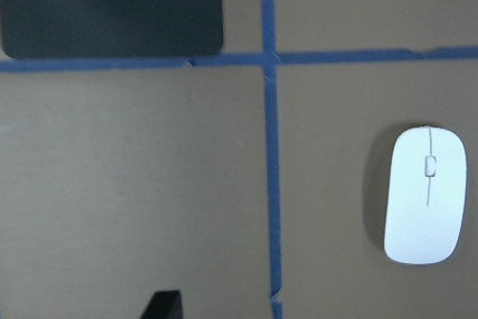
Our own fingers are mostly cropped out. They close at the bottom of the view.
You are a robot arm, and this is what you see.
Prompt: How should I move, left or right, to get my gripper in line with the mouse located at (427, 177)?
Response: right

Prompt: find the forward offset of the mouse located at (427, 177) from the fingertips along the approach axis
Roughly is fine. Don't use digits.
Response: twenty-three centimetres

